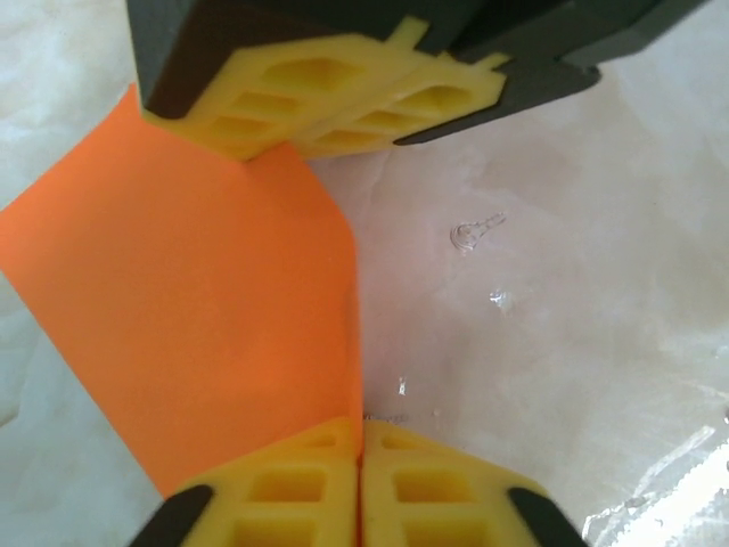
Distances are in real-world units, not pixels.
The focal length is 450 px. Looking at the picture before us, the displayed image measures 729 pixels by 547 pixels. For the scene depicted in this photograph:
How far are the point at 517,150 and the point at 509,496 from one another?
0.274 ft

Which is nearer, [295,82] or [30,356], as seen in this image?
[295,82]

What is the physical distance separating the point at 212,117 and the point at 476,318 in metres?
0.08

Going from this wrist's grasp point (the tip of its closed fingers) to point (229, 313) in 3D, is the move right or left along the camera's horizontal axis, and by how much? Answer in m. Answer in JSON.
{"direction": "left", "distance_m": 0.031}

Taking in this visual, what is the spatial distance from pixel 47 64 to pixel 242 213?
0.10 m

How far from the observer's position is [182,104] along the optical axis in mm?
55

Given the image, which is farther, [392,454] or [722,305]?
[722,305]

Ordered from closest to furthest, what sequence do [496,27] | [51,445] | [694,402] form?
1. [496,27]
2. [694,402]
3. [51,445]

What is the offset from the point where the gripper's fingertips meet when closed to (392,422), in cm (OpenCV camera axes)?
(0.8, 0.1, 1.6)

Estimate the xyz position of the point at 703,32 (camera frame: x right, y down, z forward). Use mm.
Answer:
(85, -60, 110)

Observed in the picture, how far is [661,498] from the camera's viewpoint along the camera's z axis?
9.7cm

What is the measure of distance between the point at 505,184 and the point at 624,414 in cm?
6.1

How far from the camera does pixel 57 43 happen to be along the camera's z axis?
146 millimetres

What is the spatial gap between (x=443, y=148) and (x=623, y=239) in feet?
0.16

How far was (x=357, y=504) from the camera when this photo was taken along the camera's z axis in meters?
0.07

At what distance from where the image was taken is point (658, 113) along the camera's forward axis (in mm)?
109

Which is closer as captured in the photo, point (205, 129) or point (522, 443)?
point (205, 129)

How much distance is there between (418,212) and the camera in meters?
0.12

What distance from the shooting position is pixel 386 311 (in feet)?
0.37

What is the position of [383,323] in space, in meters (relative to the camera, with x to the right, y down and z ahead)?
(0.007, 0.011, 0.113)

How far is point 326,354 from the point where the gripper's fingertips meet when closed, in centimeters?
2.4

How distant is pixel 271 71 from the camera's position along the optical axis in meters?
0.05

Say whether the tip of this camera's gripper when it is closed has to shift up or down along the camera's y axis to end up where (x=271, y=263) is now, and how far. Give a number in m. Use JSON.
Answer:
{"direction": "up", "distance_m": 0.038}

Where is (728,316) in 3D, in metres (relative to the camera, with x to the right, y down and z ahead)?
(0.084, 0.009, 0.100)

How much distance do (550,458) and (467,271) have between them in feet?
0.15

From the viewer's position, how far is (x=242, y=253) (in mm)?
107

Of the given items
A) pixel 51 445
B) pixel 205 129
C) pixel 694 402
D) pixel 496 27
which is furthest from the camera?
pixel 51 445
